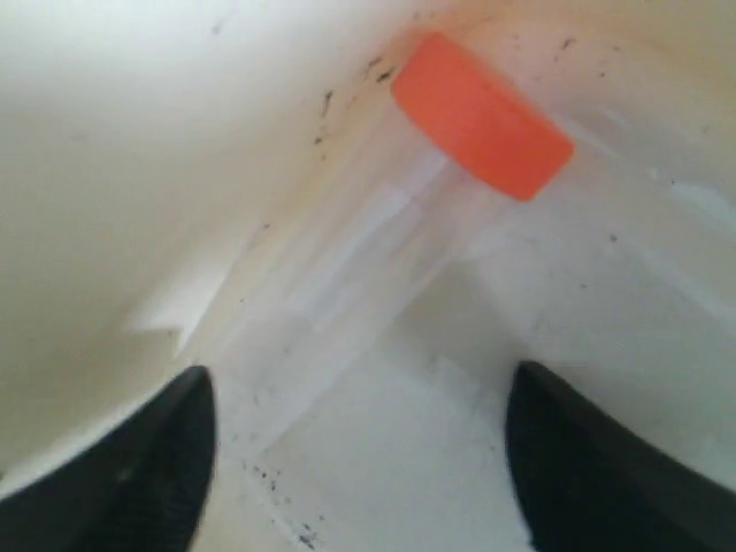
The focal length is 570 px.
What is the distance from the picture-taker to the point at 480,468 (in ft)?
0.403

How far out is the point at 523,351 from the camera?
0.114m

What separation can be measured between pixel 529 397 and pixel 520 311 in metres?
0.017

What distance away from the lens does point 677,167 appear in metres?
0.098

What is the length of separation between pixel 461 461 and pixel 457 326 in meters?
0.031

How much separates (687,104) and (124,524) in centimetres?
10.9

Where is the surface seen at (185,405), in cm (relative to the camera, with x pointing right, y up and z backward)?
(-3.2, -2.7, -10.0)

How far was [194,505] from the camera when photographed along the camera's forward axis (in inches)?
4.30

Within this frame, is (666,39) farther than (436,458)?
No

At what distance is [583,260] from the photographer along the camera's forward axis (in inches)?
4.22

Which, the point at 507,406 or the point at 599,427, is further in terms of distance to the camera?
the point at 507,406

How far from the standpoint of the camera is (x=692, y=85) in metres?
0.096

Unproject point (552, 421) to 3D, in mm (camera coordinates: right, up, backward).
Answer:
(32, -29, -98)

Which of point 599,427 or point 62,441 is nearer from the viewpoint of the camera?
point 599,427

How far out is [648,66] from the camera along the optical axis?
0.321ft

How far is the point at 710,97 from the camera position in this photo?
9.5 cm
